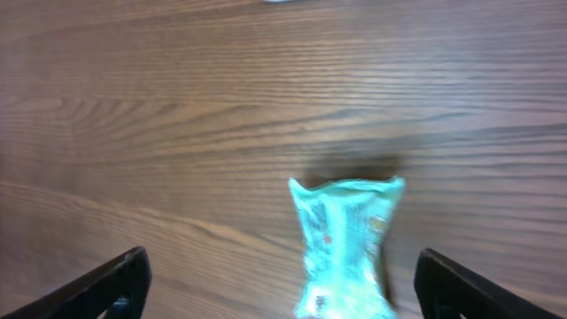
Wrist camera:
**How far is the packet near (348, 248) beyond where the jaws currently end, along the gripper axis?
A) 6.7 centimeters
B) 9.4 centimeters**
B)

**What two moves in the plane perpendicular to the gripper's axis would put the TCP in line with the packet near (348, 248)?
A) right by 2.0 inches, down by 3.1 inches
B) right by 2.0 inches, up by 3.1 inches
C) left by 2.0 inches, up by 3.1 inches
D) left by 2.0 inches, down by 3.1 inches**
A)

